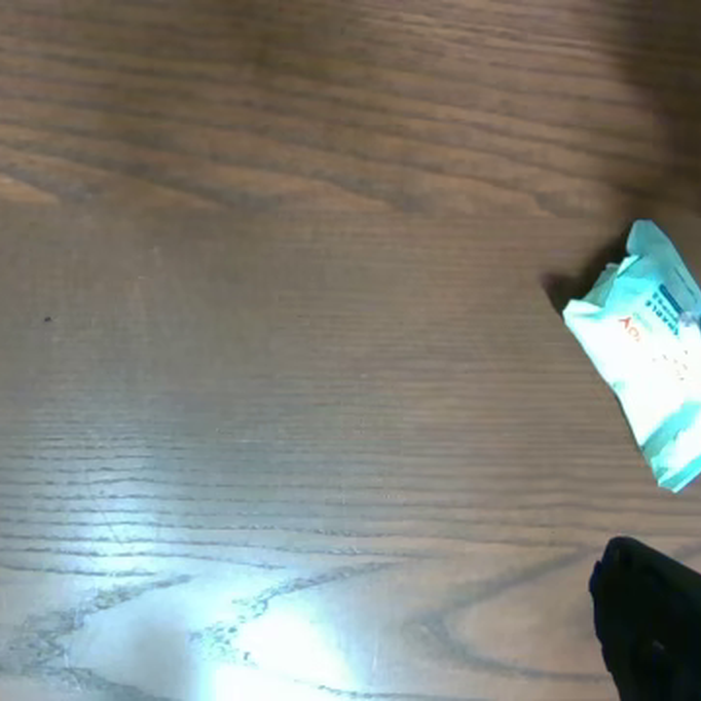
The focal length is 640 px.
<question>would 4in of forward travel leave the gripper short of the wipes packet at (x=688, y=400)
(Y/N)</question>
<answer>Y.</answer>
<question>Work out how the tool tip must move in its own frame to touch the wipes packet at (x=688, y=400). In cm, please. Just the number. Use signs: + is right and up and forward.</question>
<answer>[+21.7, -9.9, +22.1]</answer>
